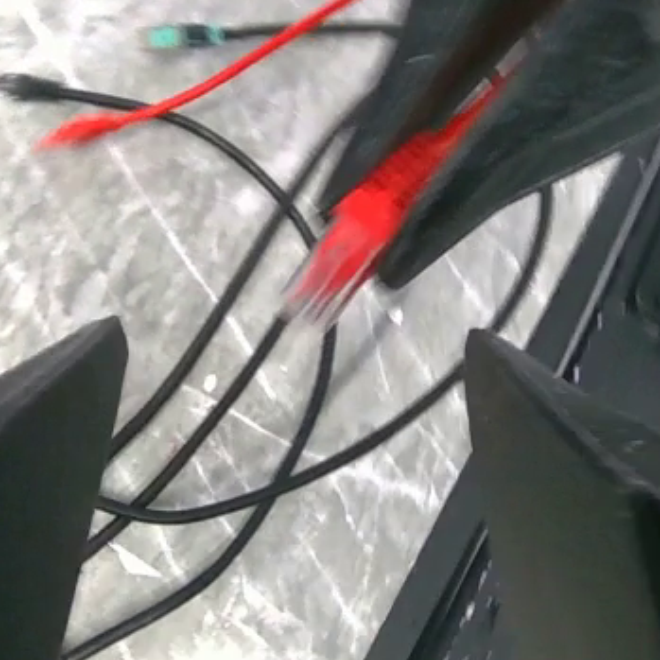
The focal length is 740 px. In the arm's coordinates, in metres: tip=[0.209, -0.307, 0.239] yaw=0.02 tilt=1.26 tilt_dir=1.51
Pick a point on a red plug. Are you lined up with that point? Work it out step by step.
Red plug: pixel (369, 216)
Spot straight below the gripper: (189, 455)
Gap right in the picture ≈ 0.009 m
Gap up in the picture ≈ 0.021 m
Picture right, in the arm's axes = (cos(yaw), sin(yaw)) = (cos(0.02), sin(0.02)) = (1.000, 0.020)
Picture up, in the arm's axes = (-sin(yaw), cos(yaw)) = (-0.020, 1.000)
Move = gap right × picture right + gap up × picture up = 0.009 × (1.000, 0.020) + 0.021 × (-0.020, 1.000) = (0.009, 0.021) m
Goal = tip + move = (0.209, -0.307) + (0.009, 0.021) = (0.218, -0.286) m
Distance to move = √(0.009² + 0.021²) = 0.023 m
Lined up (within 0.02 m)? 0.023 ≥ 0.02, so no
